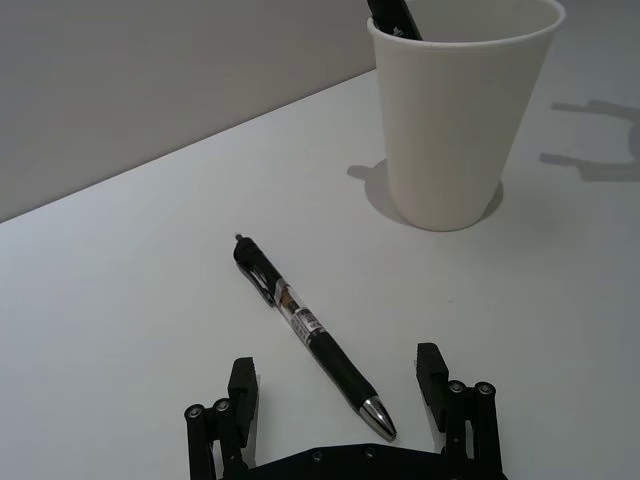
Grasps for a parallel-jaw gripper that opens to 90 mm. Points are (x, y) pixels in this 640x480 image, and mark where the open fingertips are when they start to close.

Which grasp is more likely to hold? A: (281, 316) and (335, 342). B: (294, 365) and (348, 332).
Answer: B

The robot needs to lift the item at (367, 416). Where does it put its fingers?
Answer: [[280, 347], [333, 311]]

